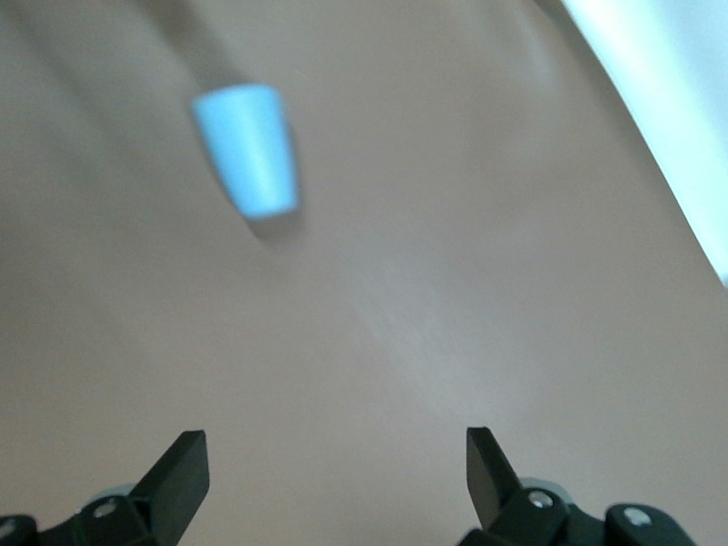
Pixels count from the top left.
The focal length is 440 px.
[INFO] pixel (593, 429) vs pixel (176, 188) depth delta: 11.5 centimetres
[INFO] Euclidean distance pixel (593, 429) to pixel (312, 345): 36.3 centimetres
[INFO] pixel (47, 84) camera distance: 39.9 centimetres
[INFO] pixel (312, 345) depth: 46.7 centimetres
[INFO] pixel (265, 25) z distance from camera: 42.7 centimetres
[INFO] farther object (pixel (122, 484) | pixel (646, 394)): pixel (646, 394)
[INFO] pixel (176, 188) ↔ pixel (122, 484) distance: 30.3 centimetres
